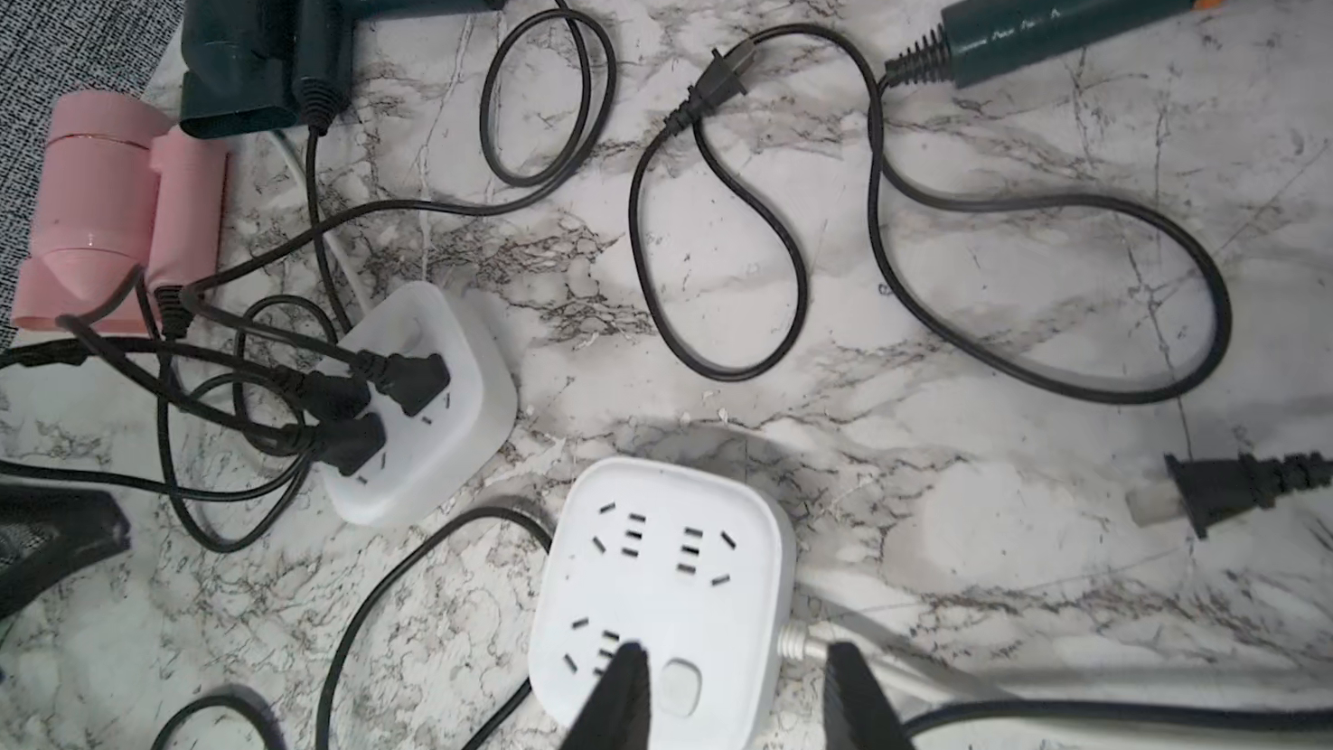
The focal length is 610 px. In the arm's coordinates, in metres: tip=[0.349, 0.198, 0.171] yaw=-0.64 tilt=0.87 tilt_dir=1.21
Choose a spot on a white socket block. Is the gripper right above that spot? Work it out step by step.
White socket block: pixel (672, 556)
Spot straight below the gripper: (864, 630)
Error right in the image ≈ -0.069 m
Error up in the image ≈ 0.024 m
Image right, in the arm's axes = (cos(yaw), sin(yaw)) = (cos(-0.64), sin(-0.64)) = (0.802, -0.597)
Image up, in the arm's axes = (-sin(yaw), cos(yaw)) = (0.597, 0.802)
Move = error right × image right + error up × image up = -0.069 × (0.802, -0.597) + 0.024 × (0.597, 0.802) = (-0.041, 0.060) m
Target = tip + move = (0.349, 0.198) + (-0.041, 0.060) = (0.308, 0.258) m
Distance to move = √((-0.041)² + 0.060²) = 0.073 m
Lined up (within 0.02 m)? 0.073 ≥ 0.02, so no
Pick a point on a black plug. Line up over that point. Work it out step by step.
Black plug: pixel (720, 86)
Spot straight below the gripper: (864, 630)
Error right in the image ≈ -0.056 m
Error up in the image ≈ 0.240 m
Image right, in the arm's axes = (cos(yaw), sin(yaw)) = (cos(-0.64), sin(-0.64)) = (0.802, -0.597)
Image up, in the arm's axes = (-sin(yaw), cos(yaw)) = (0.597, 0.802)
Move = error right × image right + error up × image up = -0.056 × (0.802, -0.597) + 0.240 × (0.597, 0.802) = (0.098, 0.226) m
Target = tip + move = (0.349, 0.198) + (0.098, 0.226) = (0.447, 0.424) m
Distance to move = √(0.098² + 0.226²) = 0.246 m
Lined up already (within 0.02 m)? 0.246 ≥ 0.02, so no
